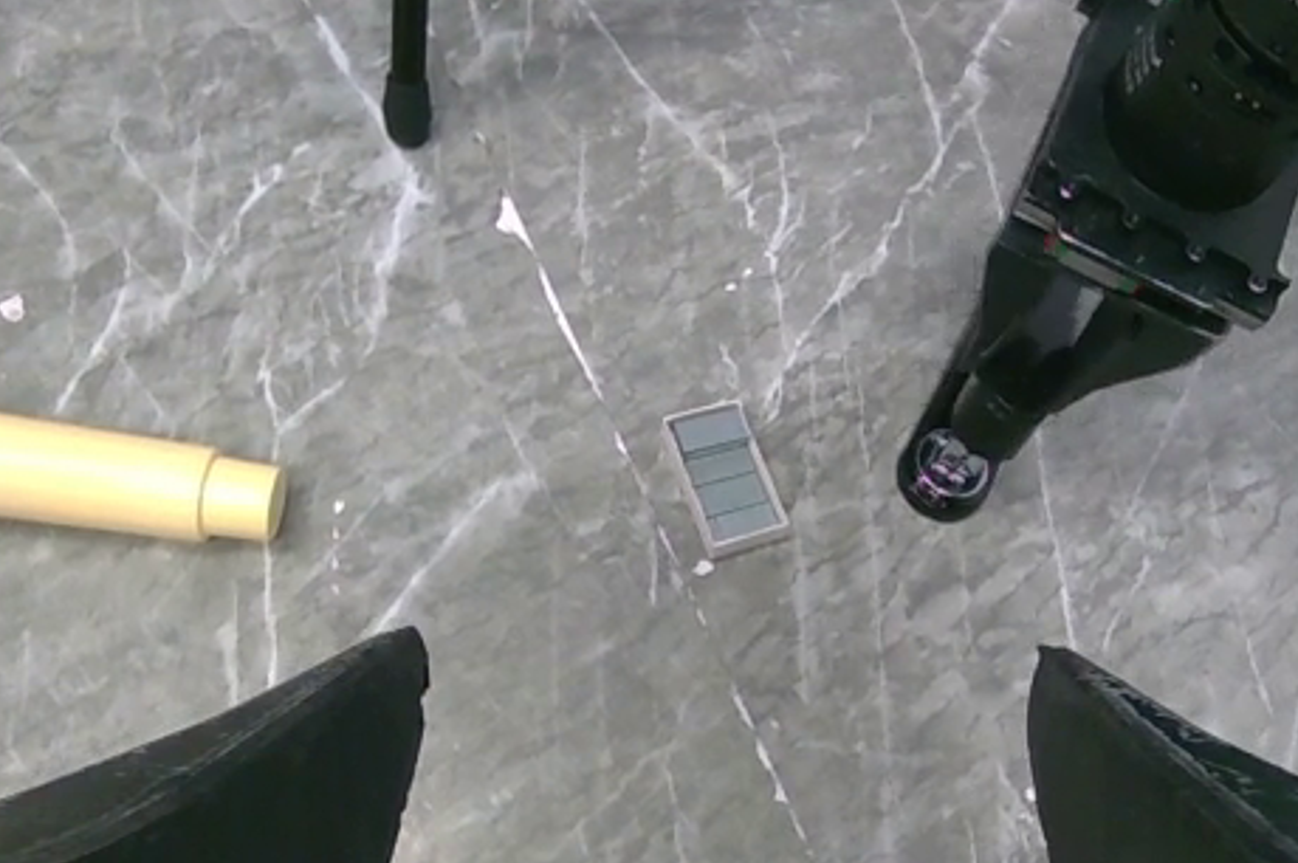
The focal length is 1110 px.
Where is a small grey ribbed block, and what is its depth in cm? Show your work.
Location: (726, 483)
Opposite edges: (697, 410), (751, 546)
Size in the image = √((751 - 697)² + (546 - 410)²) = 146 px
Actual size ≈ 5.5 cm
Distance = focal length × actual size / size in the image = 1110 × 5.5 / 146 = 41.8 cm
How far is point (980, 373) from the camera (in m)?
0.380
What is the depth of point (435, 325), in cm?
41.3
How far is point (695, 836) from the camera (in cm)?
36.4
